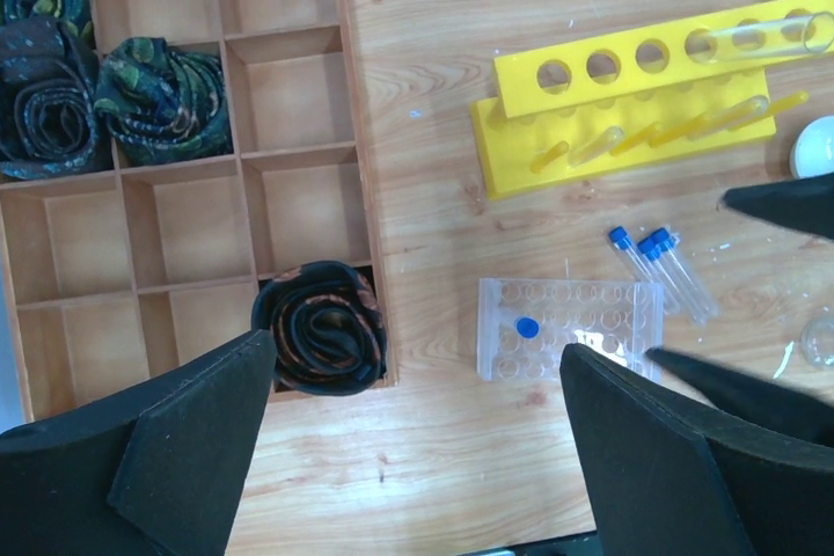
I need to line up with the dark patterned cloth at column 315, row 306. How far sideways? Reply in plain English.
2.7 inches left to line up with the dark patterned cloth at column 315, row 306.
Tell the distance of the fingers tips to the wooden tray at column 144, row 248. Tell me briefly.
Distance is 11.6 inches.
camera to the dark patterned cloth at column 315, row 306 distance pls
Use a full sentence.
The dark patterned cloth at column 315, row 306 sits about 12.9 inches away.
